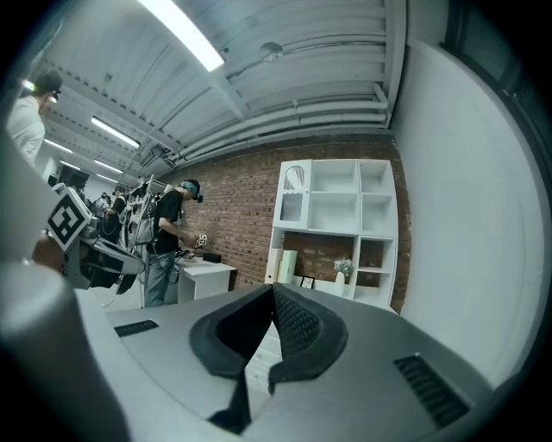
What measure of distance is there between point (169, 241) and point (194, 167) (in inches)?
85.11

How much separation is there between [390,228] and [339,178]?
26.58 inches

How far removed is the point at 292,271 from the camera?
111.6cm

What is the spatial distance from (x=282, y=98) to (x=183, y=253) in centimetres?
217.3

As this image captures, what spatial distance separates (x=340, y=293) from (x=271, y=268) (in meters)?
0.591

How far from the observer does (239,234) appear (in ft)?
5.348

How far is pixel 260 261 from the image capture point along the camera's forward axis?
1.445 meters

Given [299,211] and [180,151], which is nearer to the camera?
[299,211]

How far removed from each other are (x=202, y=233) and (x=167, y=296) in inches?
41.08

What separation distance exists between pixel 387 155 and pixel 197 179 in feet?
9.924

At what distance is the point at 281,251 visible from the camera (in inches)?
44.30

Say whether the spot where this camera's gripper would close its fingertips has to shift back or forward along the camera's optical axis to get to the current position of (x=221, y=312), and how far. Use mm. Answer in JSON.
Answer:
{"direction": "back", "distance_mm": 52}

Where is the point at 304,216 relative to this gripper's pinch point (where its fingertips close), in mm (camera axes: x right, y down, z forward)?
(244, -75, 930)

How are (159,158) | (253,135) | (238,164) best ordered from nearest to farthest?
1. (253,135)
2. (238,164)
3. (159,158)

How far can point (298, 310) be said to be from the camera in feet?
0.211

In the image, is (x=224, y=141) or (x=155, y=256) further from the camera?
(x=224, y=141)

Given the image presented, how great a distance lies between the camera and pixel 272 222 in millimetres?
1489

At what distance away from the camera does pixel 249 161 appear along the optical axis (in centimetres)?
184.4

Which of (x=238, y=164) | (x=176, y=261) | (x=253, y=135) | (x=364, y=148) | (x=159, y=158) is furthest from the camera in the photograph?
(x=159, y=158)

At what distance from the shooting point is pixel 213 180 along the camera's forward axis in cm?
207.2

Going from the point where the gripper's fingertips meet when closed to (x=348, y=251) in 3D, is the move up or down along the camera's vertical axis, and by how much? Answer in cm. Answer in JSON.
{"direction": "down", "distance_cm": 25.7}

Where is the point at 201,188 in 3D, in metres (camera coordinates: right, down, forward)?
(-1.335, -0.553, 2.166)

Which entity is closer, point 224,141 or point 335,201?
point 335,201

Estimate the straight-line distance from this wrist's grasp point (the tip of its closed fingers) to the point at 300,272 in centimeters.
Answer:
127.0

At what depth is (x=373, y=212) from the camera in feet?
3.355

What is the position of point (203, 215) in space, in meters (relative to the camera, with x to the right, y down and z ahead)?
(-1.173, -0.059, 1.984)

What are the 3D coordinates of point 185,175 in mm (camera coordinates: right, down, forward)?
(-2055, -993, 2571)
